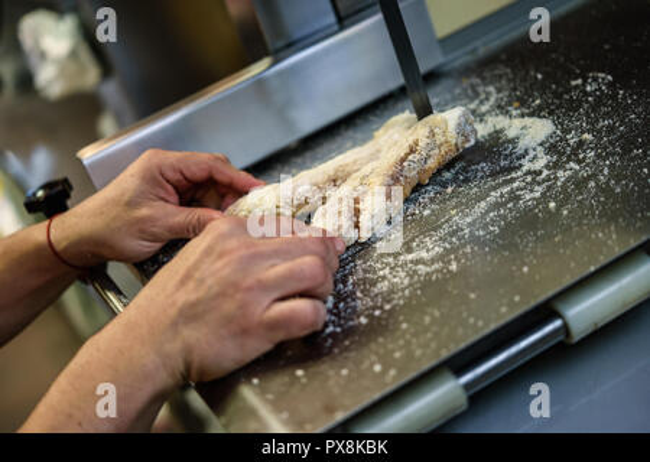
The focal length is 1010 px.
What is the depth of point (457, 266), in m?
0.594
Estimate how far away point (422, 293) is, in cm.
58.2
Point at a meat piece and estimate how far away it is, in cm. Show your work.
Position in the image: (366, 175)
Endpoints: (227, 212), (473, 129)
Size in pixels = √((473 - 227)² + (212 - 129)²) = 260 px
Real size ≈ 18.0 cm
Distance from the camera = focal length · real size / size in pixels = 1010 · 18.0 / 260 = 69.9 cm
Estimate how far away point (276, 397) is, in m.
0.552
